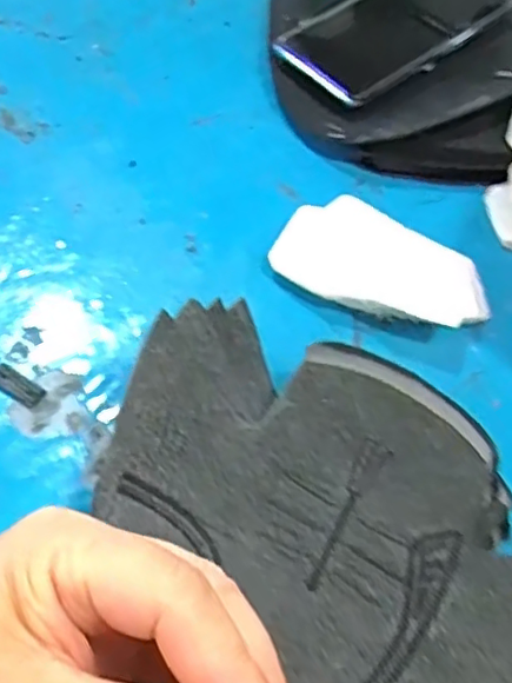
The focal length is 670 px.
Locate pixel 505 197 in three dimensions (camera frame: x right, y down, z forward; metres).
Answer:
(0.146, -0.084, 0.401)

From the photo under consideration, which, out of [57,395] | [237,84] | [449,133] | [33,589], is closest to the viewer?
[33,589]

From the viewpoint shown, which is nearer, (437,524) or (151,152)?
(437,524)

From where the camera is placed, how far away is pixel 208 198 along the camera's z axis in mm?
384

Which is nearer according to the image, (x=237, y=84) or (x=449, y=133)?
(x=449, y=133)

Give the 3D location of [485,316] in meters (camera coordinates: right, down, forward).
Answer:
(0.122, -0.013, 0.364)

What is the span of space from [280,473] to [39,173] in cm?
23.3

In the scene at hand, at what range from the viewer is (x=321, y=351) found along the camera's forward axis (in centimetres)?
28.9

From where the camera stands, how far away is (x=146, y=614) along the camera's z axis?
159mm

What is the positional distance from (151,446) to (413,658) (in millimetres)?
121

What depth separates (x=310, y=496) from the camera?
0.864 ft

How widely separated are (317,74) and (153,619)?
0.347 metres

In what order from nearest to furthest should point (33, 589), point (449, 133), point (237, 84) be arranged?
point (33, 589) < point (449, 133) < point (237, 84)

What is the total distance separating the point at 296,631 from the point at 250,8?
0.403 metres

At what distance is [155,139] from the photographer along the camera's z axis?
15.95 inches

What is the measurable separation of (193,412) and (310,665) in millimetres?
102

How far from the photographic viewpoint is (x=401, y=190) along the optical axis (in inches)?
16.00

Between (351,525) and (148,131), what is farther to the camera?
(148,131)

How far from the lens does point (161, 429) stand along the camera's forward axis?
0.265 meters

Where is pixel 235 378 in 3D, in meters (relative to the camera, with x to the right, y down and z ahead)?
(-0.009, 0.016, 0.296)

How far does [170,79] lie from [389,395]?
265 millimetres

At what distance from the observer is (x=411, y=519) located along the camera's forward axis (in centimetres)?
26.4

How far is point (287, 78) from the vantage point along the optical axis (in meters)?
0.430
